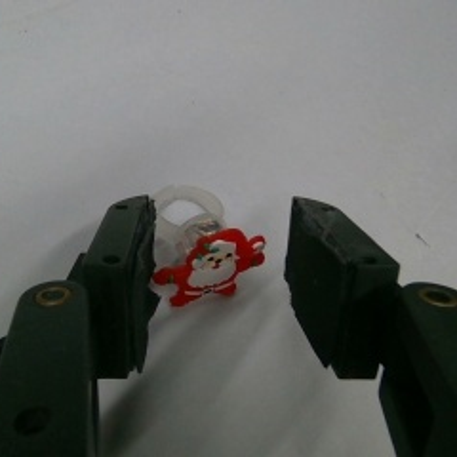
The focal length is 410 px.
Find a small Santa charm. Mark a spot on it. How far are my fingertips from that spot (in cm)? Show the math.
Where the fingertips would meet: pixel (229, 252), depth ≈ 11.2 cm
Small Santa charm: pixel (221, 252), depth ≈ 8.9 cm
Forward = object depth - fingertip depth = 8.9 - 11.2 = -2.3 cm
Right of the fingertips ≈ -0.4 cm
Down from the fingertips ≈ -0.1 cm
Distance = sqrt(forward^2 + right^2 + down^2) = sqrt((-2.3)^2 + (-0.4)^2 + (-0.1)^2) = 2.3 cm
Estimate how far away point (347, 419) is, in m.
0.097
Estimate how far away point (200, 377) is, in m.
0.094
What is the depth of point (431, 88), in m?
0.164
